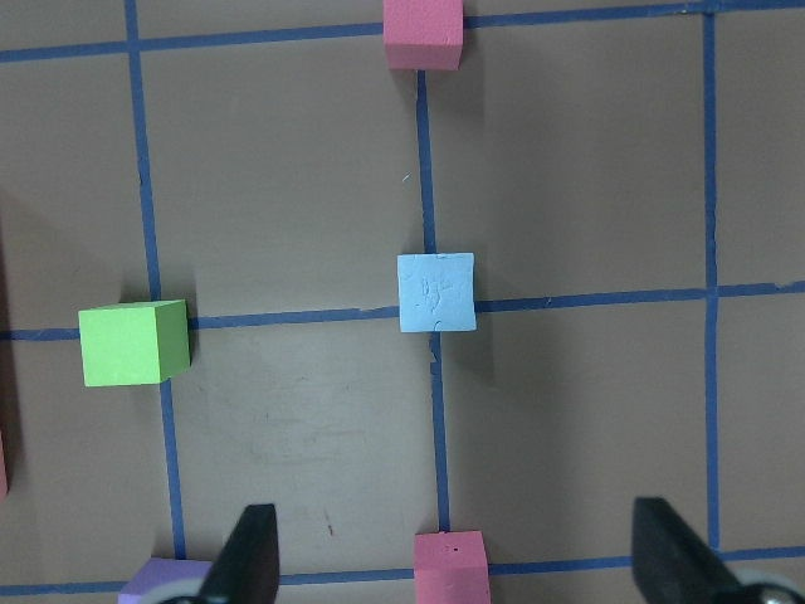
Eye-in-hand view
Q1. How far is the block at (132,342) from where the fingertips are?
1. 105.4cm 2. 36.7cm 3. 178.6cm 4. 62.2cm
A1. 2. 36.7cm

